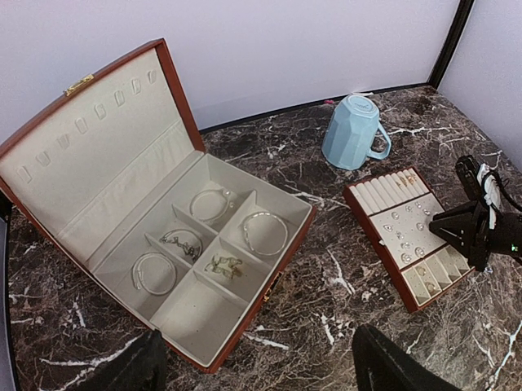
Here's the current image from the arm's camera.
Direction check: does moving the box @ (x=109, y=170) to the blue mug @ (x=354, y=126) mean going left or right in the image? Right
Does forward motion of 30 centimeters put the gripper's fingertips on the near side of the point level with the box @ (x=109, y=170)? No
What's the vertical direction in the image for the gripper to approach the blue mug @ (x=354, y=126)? Up
